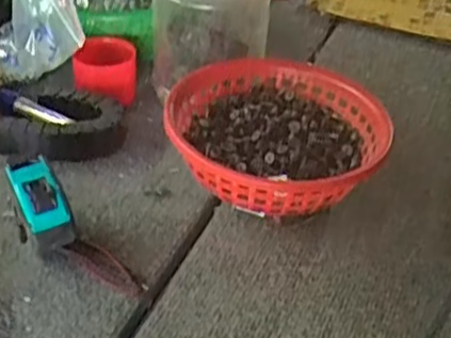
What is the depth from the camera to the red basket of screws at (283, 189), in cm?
62.1
